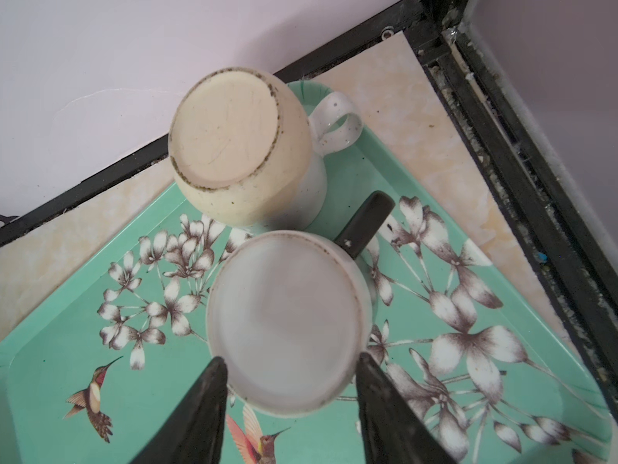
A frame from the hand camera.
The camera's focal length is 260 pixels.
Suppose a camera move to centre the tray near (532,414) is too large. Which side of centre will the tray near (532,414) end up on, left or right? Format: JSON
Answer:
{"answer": "left"}
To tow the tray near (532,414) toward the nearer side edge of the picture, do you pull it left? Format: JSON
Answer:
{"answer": "no"}
